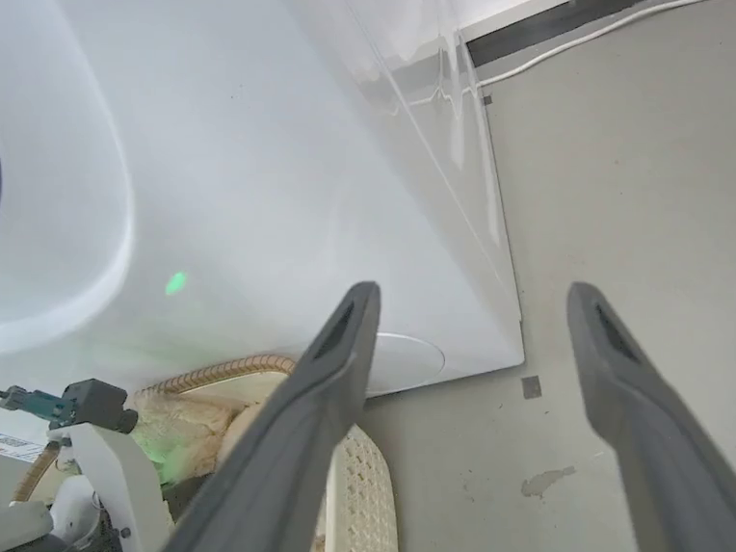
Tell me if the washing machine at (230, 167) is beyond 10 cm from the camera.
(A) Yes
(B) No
A
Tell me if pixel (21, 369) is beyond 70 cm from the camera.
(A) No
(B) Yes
A
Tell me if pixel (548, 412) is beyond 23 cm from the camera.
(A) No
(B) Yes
B
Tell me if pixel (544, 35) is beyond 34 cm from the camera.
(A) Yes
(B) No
A
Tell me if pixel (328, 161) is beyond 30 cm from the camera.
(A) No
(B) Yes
A
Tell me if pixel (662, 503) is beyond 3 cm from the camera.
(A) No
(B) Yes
B
